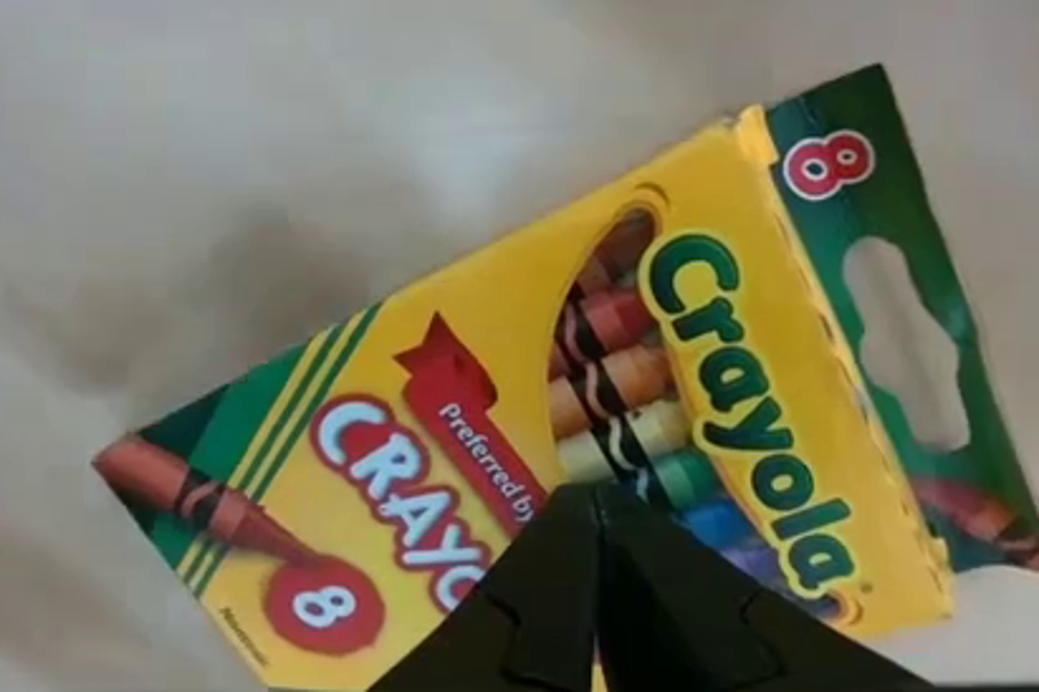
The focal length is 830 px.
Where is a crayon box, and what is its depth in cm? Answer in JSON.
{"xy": [628, 352], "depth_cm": 9.8}
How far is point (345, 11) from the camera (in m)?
0.095
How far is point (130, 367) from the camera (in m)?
0.117
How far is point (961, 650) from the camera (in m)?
0.117
